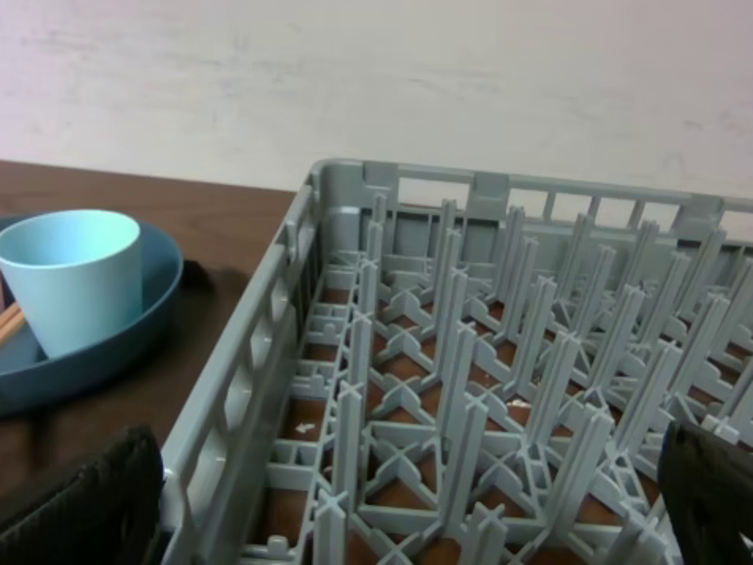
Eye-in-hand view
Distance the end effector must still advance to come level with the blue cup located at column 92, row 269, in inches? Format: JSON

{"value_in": 7.2}

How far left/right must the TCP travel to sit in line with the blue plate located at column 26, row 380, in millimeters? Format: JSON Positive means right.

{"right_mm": -196}

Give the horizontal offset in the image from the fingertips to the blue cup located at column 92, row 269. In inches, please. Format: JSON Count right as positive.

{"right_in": -6.7}

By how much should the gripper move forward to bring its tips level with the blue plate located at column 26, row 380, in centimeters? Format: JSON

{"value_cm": 14.6}

